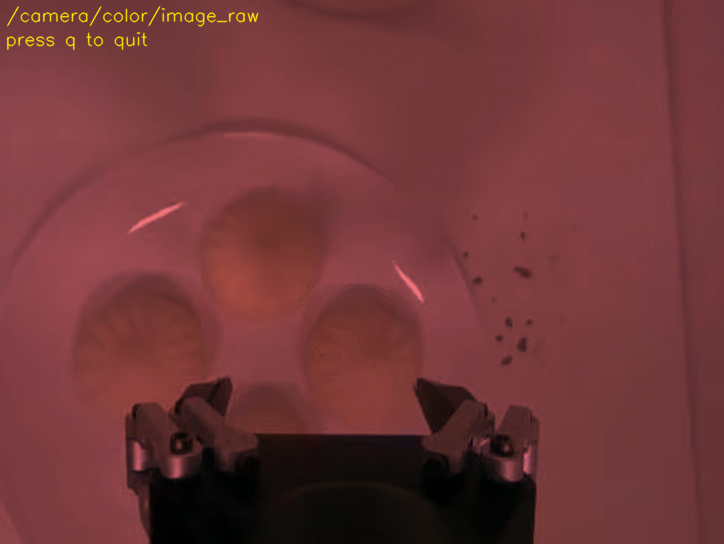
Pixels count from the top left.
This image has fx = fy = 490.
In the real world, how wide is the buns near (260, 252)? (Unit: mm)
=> 86 mm
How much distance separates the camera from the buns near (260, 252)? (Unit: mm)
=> 336 mm
